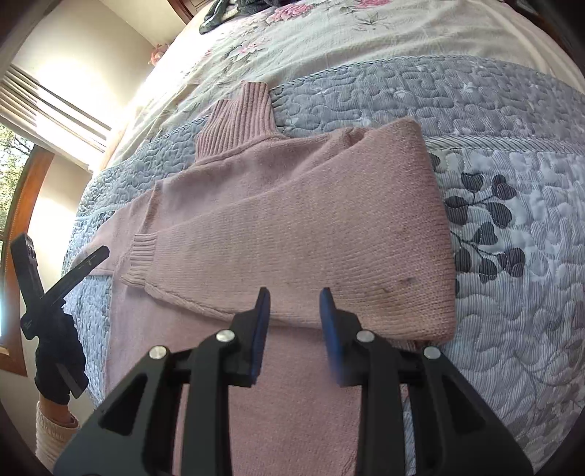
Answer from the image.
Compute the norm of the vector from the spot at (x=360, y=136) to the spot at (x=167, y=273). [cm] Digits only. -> 28
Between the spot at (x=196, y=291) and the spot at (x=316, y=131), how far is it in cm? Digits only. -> 22
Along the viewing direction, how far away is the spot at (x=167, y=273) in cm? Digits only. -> 26
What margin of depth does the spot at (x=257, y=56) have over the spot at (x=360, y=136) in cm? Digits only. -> 19
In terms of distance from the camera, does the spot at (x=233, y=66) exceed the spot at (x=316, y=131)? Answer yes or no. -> yes
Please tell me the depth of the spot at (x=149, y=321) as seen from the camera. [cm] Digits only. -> 25
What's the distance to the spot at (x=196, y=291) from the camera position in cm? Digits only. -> 23
